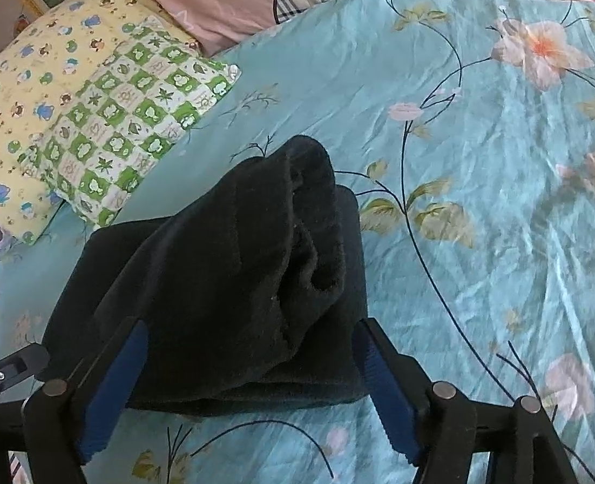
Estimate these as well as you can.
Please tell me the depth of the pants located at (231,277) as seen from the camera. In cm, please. 15.5
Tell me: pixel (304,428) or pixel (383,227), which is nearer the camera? pixel (304,428)
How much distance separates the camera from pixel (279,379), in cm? 14.4
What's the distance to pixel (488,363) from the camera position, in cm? 13.7
